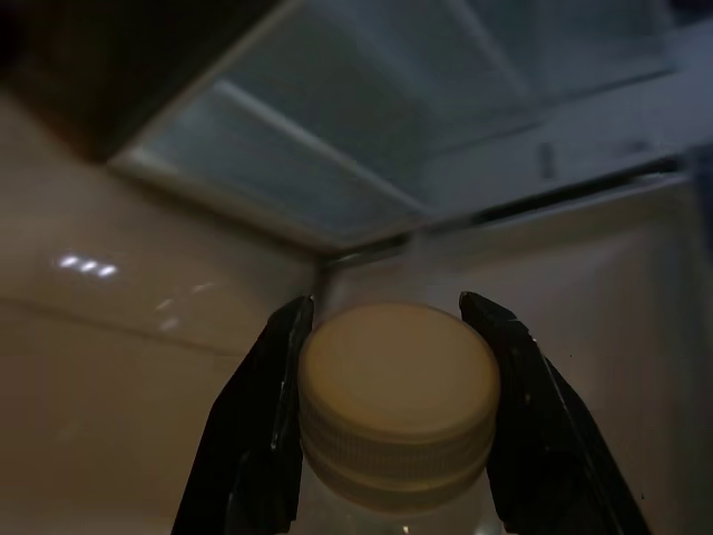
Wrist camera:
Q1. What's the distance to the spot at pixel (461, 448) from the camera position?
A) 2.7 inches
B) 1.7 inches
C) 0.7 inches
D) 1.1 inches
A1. A

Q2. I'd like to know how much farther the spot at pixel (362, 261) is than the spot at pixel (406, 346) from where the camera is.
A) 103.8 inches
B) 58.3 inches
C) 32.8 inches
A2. C

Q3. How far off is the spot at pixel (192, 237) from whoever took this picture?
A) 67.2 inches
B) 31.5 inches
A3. B

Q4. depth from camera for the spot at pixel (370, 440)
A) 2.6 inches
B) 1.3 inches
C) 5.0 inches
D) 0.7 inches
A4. A

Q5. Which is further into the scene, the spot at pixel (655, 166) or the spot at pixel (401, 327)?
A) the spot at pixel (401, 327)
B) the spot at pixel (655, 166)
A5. B

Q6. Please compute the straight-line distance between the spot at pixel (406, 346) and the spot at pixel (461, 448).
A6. 0.7 inches

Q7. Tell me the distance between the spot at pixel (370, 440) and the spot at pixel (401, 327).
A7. 0.8 inches

